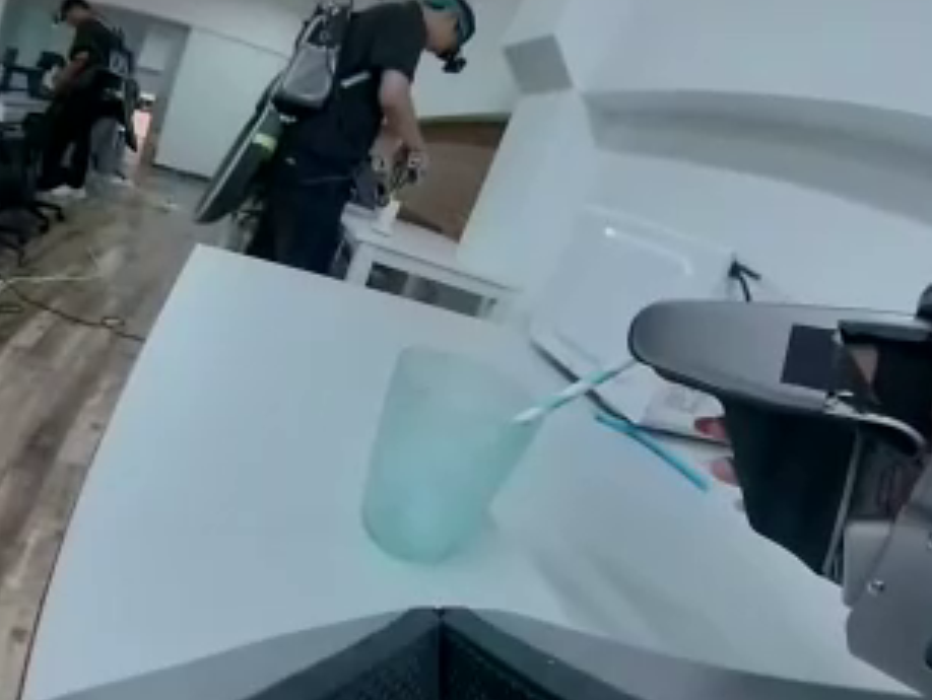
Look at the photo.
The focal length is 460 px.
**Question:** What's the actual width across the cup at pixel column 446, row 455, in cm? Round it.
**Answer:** 6 cm

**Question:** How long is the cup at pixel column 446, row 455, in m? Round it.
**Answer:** 0.11 m

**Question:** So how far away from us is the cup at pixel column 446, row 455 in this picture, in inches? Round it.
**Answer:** 8 in

